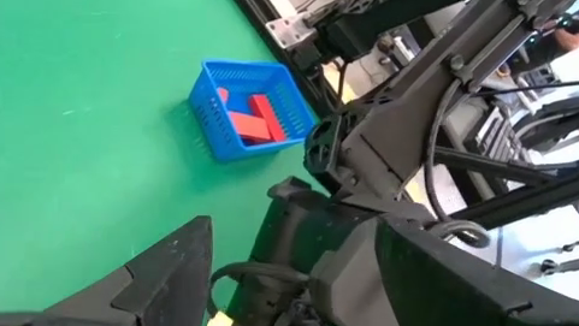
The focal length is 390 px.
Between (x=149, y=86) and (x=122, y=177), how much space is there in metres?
0.122

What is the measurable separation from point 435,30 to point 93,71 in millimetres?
784

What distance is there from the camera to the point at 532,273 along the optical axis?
10.929 ft

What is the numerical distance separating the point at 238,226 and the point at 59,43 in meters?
0.256

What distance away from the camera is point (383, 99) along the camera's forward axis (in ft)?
0.931

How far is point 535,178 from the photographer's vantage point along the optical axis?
0.538 m

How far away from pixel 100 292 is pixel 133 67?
0.398 metres

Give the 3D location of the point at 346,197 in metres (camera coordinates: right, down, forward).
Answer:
(0.036, 0.023, 0.258)

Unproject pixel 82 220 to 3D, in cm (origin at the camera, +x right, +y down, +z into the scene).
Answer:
(-16.8, 4.7, 30.2)

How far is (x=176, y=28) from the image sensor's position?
0.493 metres

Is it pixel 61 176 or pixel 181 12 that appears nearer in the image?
pixel 61 176

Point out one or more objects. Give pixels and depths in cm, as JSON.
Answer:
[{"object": "blue tray", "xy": [243, 114], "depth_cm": 46.6}]

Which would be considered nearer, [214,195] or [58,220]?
[58,220]

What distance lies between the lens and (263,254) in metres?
0.264

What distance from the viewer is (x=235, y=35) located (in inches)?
22.77

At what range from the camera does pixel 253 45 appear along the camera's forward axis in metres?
0.601

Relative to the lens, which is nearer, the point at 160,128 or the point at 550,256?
the point at 160,128

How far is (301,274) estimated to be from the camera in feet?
0.813
